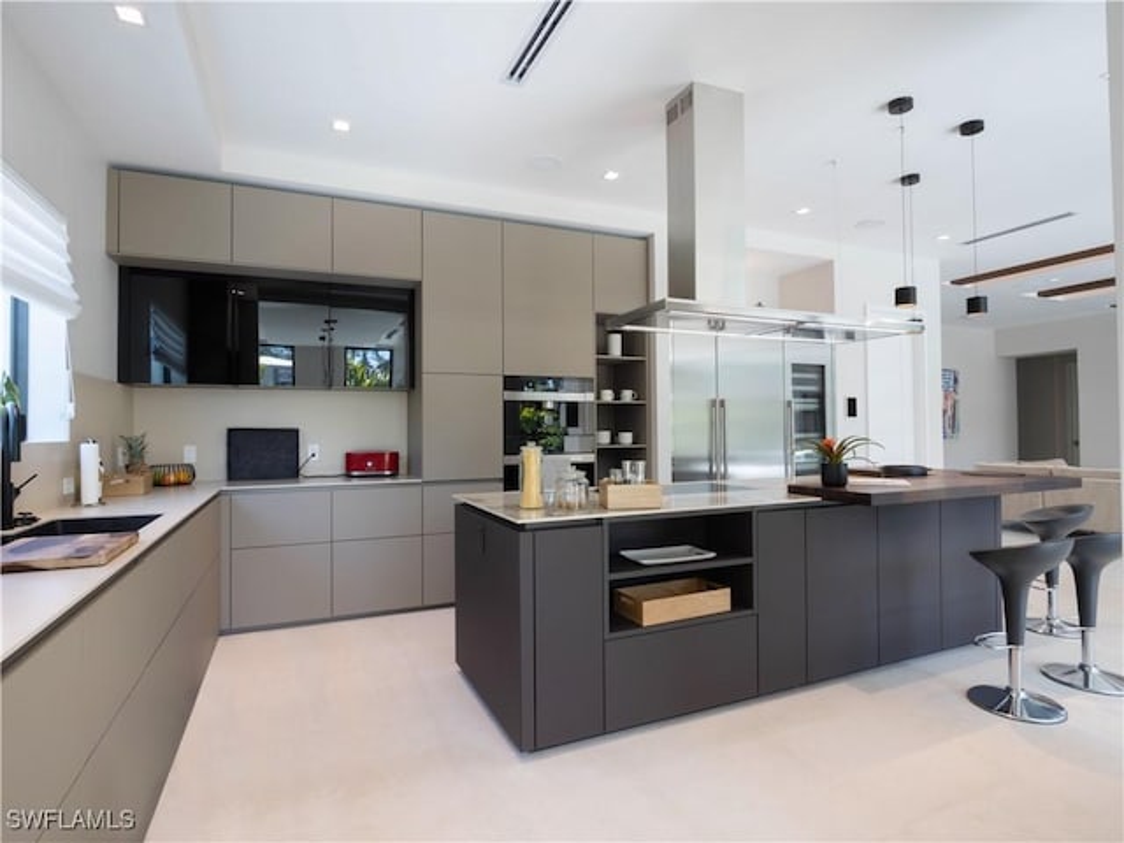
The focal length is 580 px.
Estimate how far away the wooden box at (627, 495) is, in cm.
241.8
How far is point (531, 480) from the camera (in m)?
2.488
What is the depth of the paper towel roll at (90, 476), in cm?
275.8
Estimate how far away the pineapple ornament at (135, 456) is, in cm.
349.5
